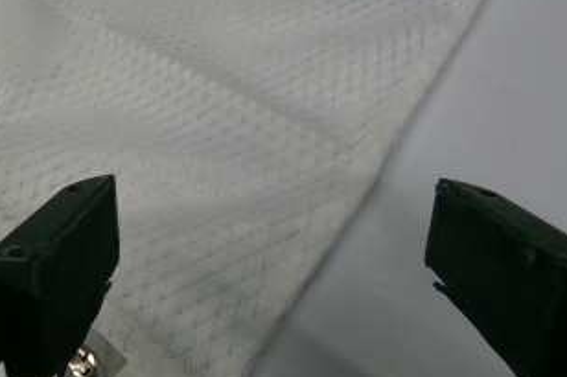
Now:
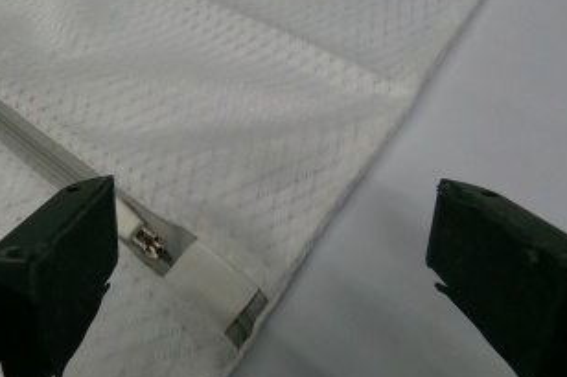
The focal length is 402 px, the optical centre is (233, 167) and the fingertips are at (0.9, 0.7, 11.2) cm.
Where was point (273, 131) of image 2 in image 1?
[220, 216]
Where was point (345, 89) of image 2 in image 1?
[301, 161]
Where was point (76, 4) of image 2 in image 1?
[17, 55]
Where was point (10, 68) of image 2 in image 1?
out of view
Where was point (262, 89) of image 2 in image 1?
[211, 161]
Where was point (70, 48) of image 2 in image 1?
[8, 110]
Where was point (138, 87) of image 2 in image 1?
[77, 161]
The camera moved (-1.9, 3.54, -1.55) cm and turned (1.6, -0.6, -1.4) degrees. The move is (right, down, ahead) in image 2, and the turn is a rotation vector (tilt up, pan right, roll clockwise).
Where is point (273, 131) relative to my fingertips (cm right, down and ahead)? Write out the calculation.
Same point in image 1: (220, 216)
Lens distortion: small
Without the rotation = (220, 216) rotated by (-1.6, 0.6, 1.4) degrees = (223, 227)
Shift in y = 227 - 131 = 96 px
Pixels from centre = 227 - 167 = 60 px
Depth = (focal length * move down - pixels from centre * move ahead) / shift = (402 * 3.54 - 60 * (-1.55)) / 96 = (1423.08 - (-93)) / 96 = 1516.08 / 96 = 15.8 cm
Right of the camera = (x - centre x) * depth / focal length = (273 - 233) * 15.8 / 402 = 1.6 cm
Down from the camera = (y - centre y) * depth / focal length = (131 - 167) * 15.8 / 402 = -1.4 cm
From the fingertips = (right, down, depth) - fingertips = (1.6, -1.4, 15.8) - (0.9, 0.7, 11.2) = (0.7, -2.1, 4.6) cm
Would closing now pinch that exact spot? no
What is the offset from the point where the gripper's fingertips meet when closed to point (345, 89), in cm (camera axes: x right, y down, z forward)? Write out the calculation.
Same point in image 1: (301, 161)
Lens distortion: small
Without the rotation = (301, 161) rotated by (-1.6, 0.6, 1.4) degrees = (305, 174)
Shift in y = 174 - 89 = 85 px
Pixels from centre = 174 - 167 = 7 px
Depth = (focal length * move down - pixels from centre * move ahead) / shift = (402 * 3.54 - 7 * (-1.55)) / 85 = (1423.08 - (-10.85)) / 85 = 1433.93 / 85 = 16.9 cm
Right of the camera = (x - centre x) * depth / focal length = (345 - 233) * 16.9 / 402 = 4.7 cm
Down from the camera = (y - centre y) * depth / focal length = (89 - 167) * 16.9 / 402 = -3.3 cm
From the fingertips = (right, down, depth) - fingertips = (4.7, -3.3, 16.9) - (0.9, 0.7, 11.2) = (3.8, -4.0, 5.7) cm
Would closing now pinch that exact spot? no
